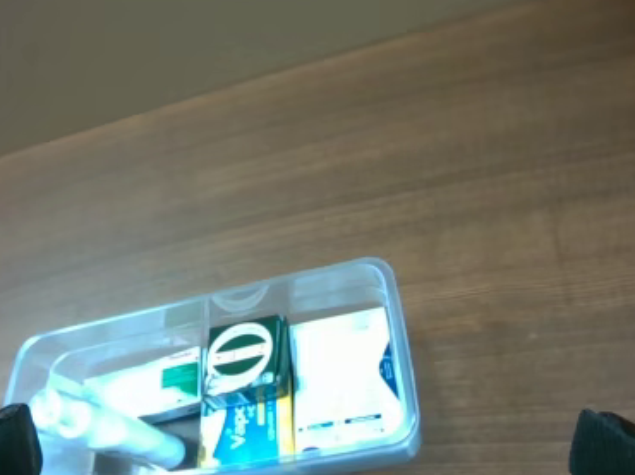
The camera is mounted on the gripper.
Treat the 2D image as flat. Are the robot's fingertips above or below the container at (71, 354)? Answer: below
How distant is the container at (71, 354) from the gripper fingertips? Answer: 44.2 cm
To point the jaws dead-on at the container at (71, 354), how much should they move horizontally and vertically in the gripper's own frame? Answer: left 21.5 cm; down 22.4 cm
